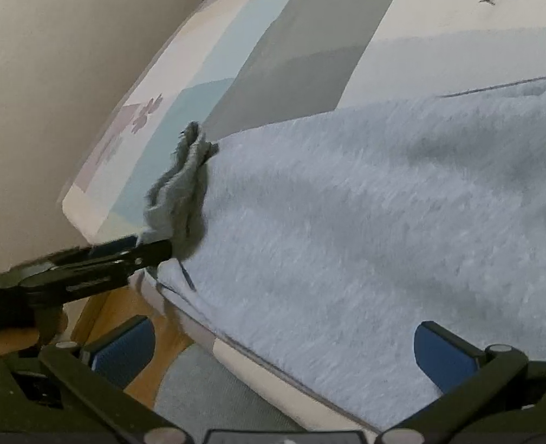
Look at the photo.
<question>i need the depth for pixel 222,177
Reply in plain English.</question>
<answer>0.358 m or so.</answer>
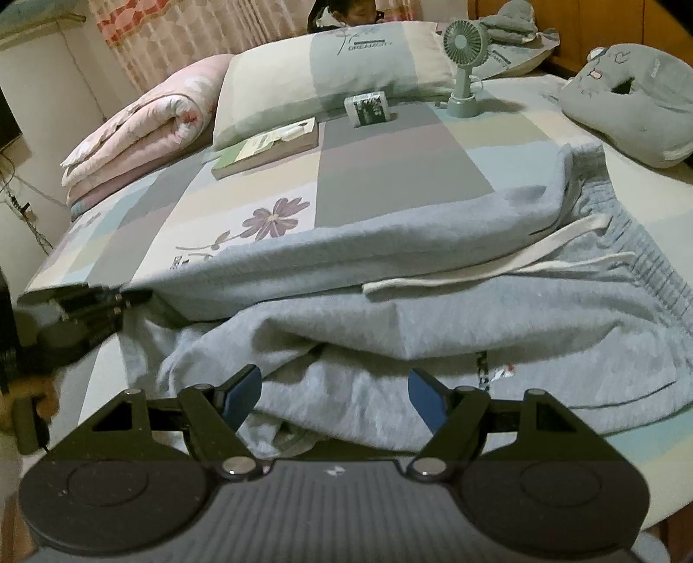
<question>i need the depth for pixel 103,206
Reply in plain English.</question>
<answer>0.977 m or so.</answer>
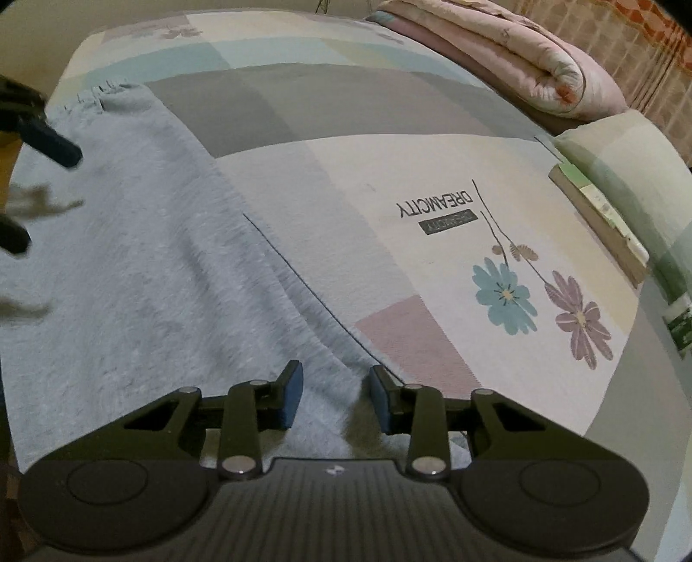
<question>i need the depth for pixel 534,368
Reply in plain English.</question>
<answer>0.208 m or so.</answer>
